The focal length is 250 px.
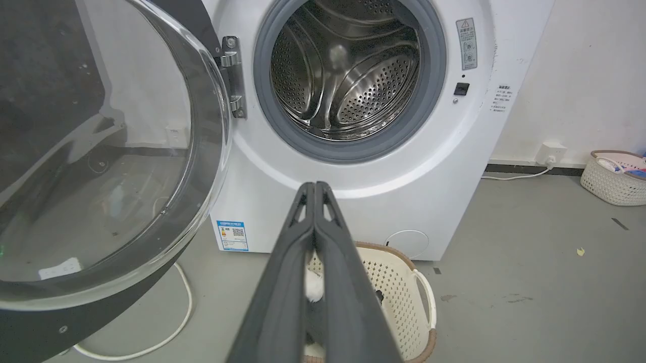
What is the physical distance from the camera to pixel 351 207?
1.860 ft

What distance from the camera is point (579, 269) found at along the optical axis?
681mm

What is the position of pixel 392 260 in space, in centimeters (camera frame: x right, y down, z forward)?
(15.7, 18.8, 54.2)

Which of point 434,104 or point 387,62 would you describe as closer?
point 434,104

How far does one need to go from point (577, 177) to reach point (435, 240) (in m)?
1.047

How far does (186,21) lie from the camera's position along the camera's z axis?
29.6 centimetres

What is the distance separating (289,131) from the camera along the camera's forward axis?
494 mm

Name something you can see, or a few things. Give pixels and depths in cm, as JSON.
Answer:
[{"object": "white washing machine", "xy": [263, 201], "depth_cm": 56.5}]

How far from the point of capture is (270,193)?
1.815ft

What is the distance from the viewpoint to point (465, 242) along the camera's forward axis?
0.770 meters

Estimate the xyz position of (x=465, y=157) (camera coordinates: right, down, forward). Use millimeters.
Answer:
(289, -38, 488)

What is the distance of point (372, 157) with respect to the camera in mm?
518

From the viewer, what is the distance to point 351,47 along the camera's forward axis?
71.2 centimetres

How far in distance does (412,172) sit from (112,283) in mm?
506

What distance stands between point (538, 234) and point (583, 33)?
73.7cm

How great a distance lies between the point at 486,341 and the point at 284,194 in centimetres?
55.6

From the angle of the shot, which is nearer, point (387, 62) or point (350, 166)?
point (350, 166)
